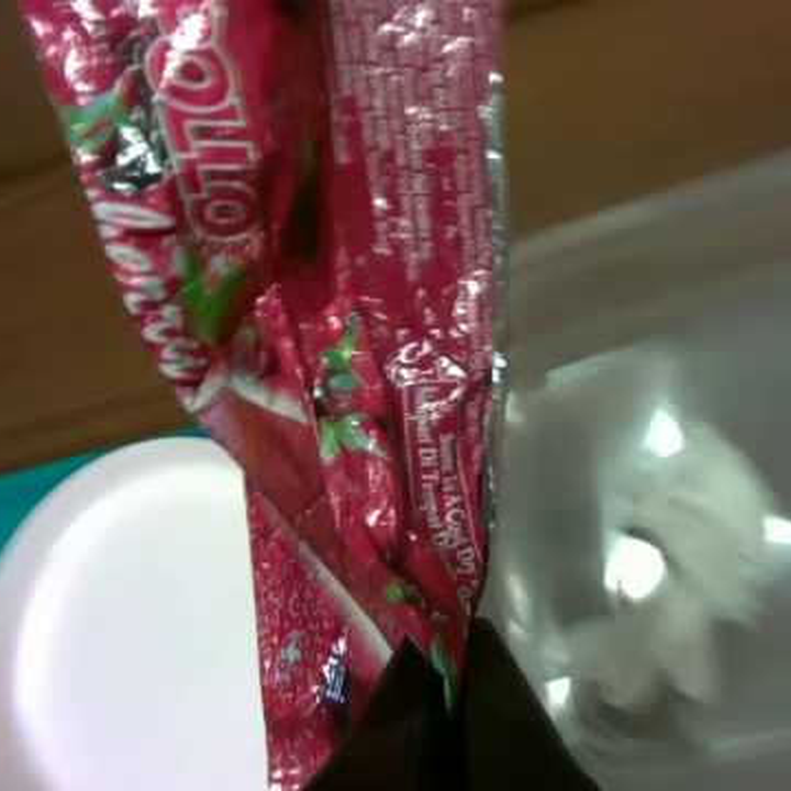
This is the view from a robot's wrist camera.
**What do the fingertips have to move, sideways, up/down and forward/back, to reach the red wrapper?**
left: 19 millimetres, up: 66 millimetres, forward: 13 millimetres

